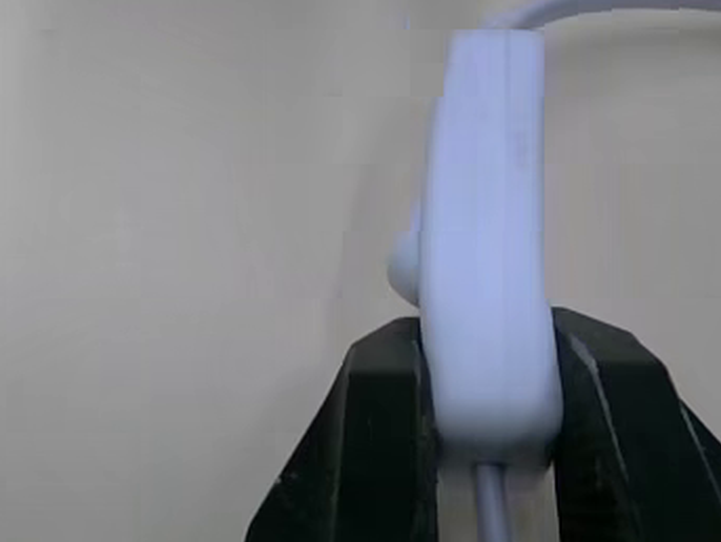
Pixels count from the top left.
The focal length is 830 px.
Prompt: Tell me how far into the scene the switch at pixel 492,255 sits, measured from the camera. Roughly is fine.
Response: 85 mm.

Prompt: If I'm looking through this camera, how far away is pixel 434,276? Roughly is fine.
Response: 85 mm.

Prompt: Out of pixel 719,248 and pixel 547,332, which one is the farther away?
Response: Pixel 719,248.

